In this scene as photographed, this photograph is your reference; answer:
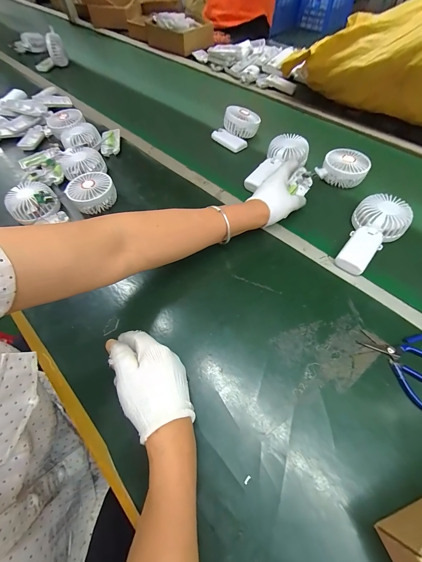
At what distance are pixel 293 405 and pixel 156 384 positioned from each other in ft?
0.565

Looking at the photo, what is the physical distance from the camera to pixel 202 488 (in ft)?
0.893

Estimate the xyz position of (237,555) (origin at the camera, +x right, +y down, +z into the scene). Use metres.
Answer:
(0.026, 0.270, 0.245)

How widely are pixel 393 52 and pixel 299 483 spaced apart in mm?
818

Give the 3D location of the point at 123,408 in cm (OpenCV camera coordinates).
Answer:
(-8.5, 12.5, 24.4)

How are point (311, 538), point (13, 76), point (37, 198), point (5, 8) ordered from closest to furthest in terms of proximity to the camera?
point (311, 538) < point (37, 198) < point (13, 76) < point (5, 8)

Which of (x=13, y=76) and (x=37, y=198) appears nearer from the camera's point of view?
(x=37, y=198)

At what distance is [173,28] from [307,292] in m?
1.089

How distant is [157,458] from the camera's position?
0.718 ft

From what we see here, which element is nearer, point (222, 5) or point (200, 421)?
point (200, 421)

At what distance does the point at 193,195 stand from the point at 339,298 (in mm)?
353

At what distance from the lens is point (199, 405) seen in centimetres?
31.0

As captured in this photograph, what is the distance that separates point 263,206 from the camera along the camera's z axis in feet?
1.333

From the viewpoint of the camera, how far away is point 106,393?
1.108 ft

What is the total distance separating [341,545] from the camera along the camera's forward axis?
24.1 cm

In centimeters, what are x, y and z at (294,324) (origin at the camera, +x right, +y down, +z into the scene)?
(12.0, 6.2, 36.0)

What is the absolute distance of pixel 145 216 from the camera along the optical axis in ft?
1.116

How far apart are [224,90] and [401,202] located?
74.3 centimetres

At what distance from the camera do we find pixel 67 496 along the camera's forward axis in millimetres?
306

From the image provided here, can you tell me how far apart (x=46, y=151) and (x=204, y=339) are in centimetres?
59.8

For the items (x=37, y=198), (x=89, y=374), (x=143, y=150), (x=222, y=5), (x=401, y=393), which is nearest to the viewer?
(x=401, y=393)

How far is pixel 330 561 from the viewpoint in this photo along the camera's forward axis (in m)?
0.236

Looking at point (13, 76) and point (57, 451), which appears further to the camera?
point (13, 76)
